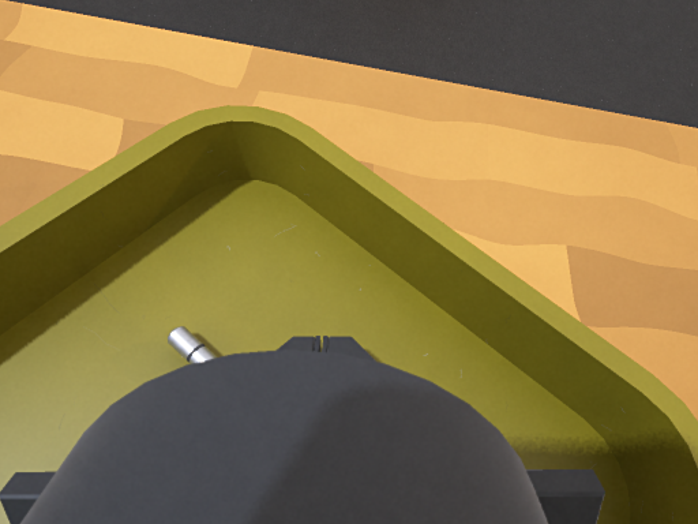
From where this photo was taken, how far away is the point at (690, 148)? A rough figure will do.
I'd say 23 cm.
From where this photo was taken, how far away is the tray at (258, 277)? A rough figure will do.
I'd say 16 cm.
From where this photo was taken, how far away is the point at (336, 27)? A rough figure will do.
I'd say 154 cm.
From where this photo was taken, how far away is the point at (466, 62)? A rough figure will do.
I'd say 154 cm.
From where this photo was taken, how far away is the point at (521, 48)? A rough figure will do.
I'd say 162 cm.
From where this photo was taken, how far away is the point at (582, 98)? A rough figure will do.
I'd say 153 cm.
